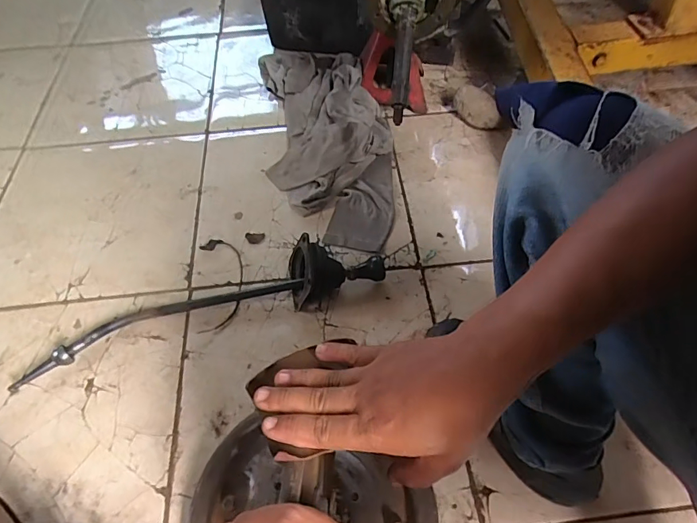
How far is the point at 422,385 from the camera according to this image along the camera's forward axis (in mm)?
276

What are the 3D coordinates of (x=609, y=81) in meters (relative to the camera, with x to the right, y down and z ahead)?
(0.552, -0.380, 0.919)

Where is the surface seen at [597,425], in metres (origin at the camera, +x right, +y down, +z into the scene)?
(0.260, 0.171, 0.454)

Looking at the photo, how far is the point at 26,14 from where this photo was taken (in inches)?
44.69

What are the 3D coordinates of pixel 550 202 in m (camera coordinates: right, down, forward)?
(0.165, -0.048, 0.354)

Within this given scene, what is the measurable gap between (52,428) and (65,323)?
0.164 metres

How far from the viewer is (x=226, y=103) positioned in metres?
0.977

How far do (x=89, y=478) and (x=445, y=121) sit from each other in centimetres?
89.6

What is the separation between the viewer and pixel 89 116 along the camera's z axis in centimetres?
94.8

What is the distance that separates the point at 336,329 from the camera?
0.703 meters

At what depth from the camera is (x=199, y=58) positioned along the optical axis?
1.056 metres

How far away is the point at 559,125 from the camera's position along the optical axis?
13.39 inches

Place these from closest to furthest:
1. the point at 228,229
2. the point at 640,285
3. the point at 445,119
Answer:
the point at 640,285 → the point at 228,229 → the point at 445,119

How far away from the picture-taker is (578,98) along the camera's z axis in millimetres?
344

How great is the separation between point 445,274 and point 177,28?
0.941 meters

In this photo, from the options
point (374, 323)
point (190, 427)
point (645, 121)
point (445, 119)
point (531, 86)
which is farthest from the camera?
point (445, 119)

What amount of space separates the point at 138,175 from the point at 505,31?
0.923m

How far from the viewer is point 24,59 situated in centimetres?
102.1

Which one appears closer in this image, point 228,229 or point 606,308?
point 606,308

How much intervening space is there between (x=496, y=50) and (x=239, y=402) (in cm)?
97.9

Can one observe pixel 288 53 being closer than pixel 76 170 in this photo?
No

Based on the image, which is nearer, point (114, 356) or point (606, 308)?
point (606, 308)

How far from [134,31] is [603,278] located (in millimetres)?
1254
